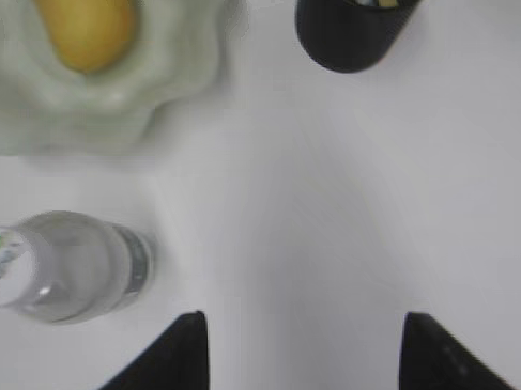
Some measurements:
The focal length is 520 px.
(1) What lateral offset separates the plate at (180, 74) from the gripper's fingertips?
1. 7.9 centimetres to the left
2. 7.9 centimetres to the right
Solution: 1.
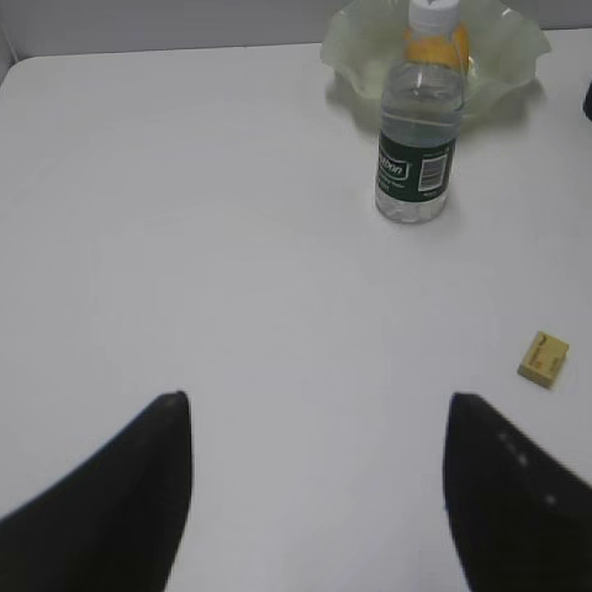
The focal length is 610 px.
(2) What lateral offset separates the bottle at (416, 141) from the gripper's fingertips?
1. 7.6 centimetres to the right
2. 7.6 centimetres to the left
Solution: 1.
